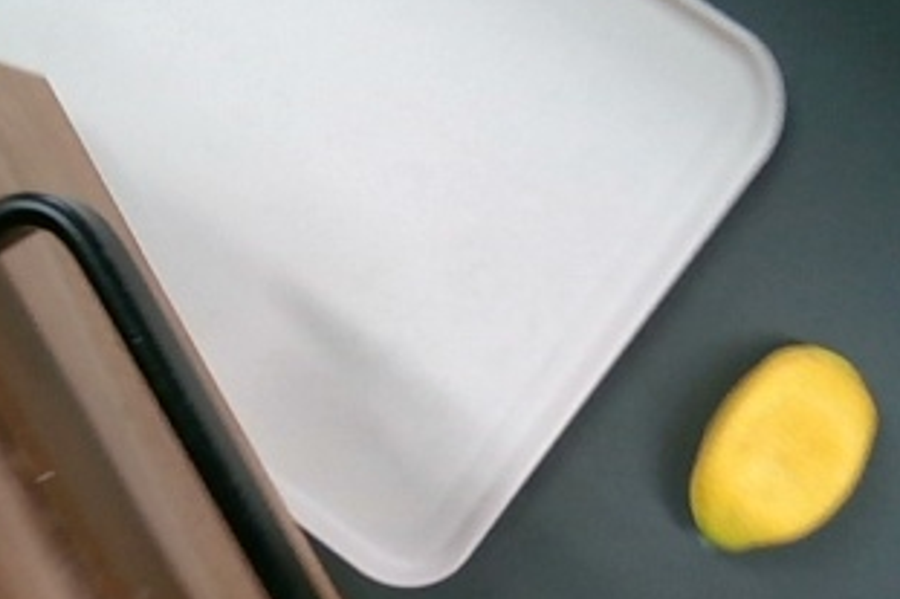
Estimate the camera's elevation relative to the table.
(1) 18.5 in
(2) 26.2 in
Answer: 1
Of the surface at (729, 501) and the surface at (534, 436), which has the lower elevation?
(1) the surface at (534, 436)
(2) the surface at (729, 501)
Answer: 1
